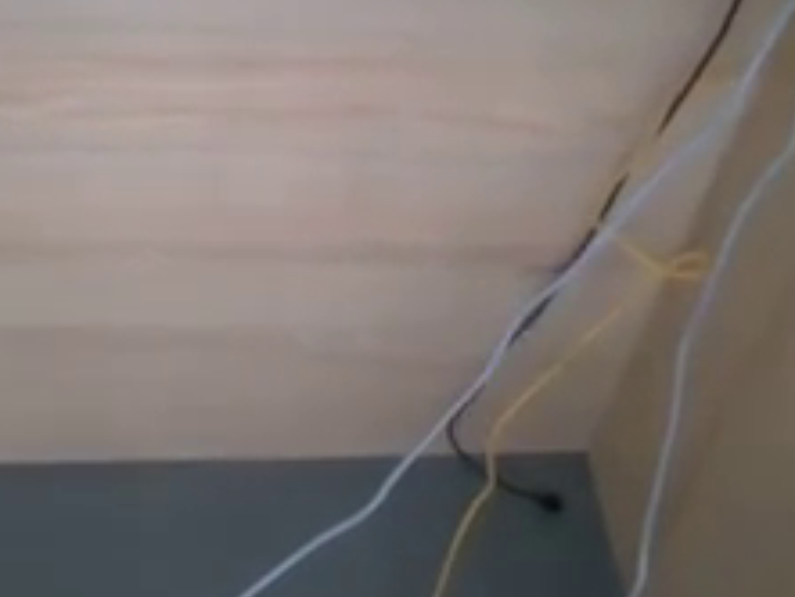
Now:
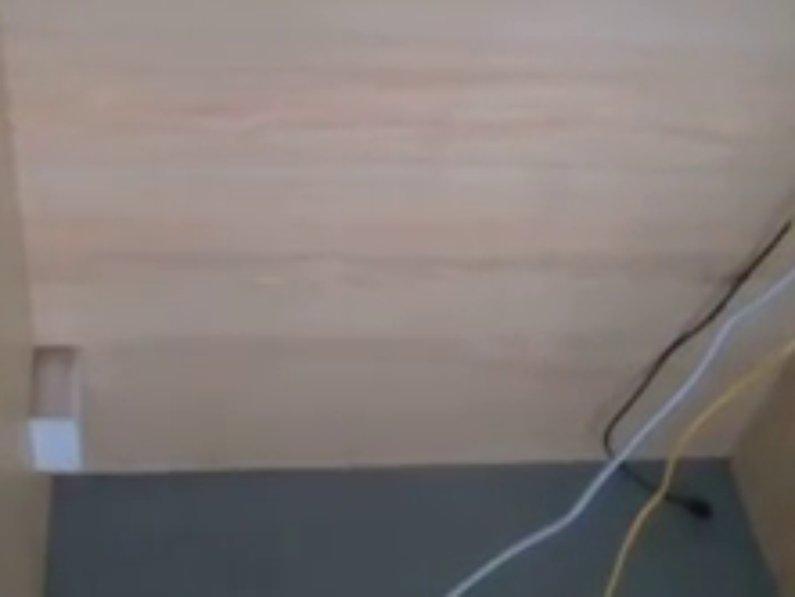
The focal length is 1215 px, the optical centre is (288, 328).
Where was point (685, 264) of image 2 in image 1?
[504, 255]
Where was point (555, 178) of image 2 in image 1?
[355, 166]
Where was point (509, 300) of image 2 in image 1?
[329, 291]
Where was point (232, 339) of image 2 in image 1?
[52, 329]
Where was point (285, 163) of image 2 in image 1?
[76, 151]
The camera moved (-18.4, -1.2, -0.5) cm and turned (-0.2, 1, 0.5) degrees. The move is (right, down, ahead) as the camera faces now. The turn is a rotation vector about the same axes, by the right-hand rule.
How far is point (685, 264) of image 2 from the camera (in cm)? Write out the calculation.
Match in image 1: (504, 255)
Lens distortion: small
Corrected for the turn = (504, 255) rotated by (0.2, -1, -0.5) degrees = (482, 249)
Shift in x = 482 - 685 = -203 px
Pixels from centre = 482 - 288 = 194 px
Depth = (focal length * move right - pixels from centre * move ahead) / shift = (1215 * (-18.4) - 194 * (-0.5)) / (-203) = (-22356 - (-97)) / (-203) = -22259 / (-203) = 109.7 cm
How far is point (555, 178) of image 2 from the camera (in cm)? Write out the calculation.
Match in image 1: (355, 166)
Lens distortion: small
Corrected for the turn = (355, 166) rotated by (0.2, -1, -0.5) degrees = (332, 161)
Shift in x = 332 - 555 = -223 px
Pixels from centre = 332 - 288 = 44 px
Depth = (focal length * move right - pixels from centre * move ahead) / shift = (1215 * (-18.4) - 44 * (-0.5)) / (-223) = (-22356 - (-22)) / (-223) = -22334 / (-223) = 100.2 cm
